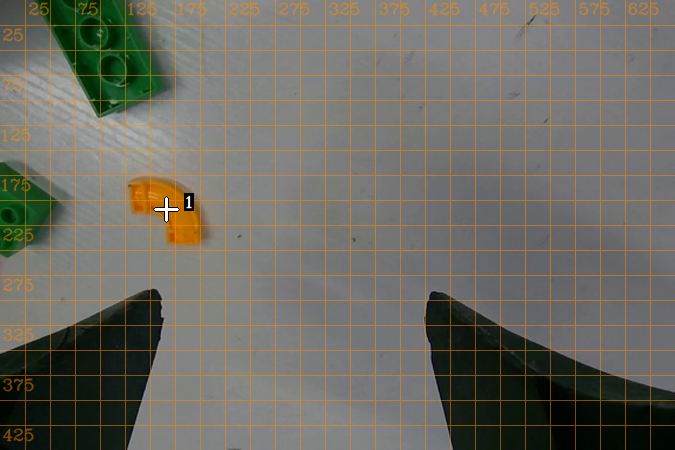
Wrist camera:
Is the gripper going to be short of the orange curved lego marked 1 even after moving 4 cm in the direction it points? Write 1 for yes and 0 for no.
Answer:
1
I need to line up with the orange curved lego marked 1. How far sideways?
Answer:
Probably 6.5 cm to the left.
